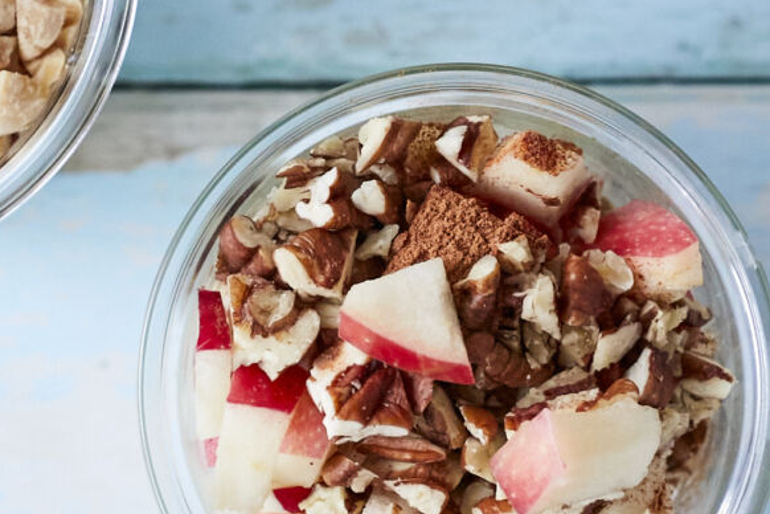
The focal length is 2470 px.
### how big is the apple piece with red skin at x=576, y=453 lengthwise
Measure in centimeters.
It comes to about 2.1 centimeters.

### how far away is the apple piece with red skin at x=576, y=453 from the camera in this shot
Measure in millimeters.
About 295 millimeters.

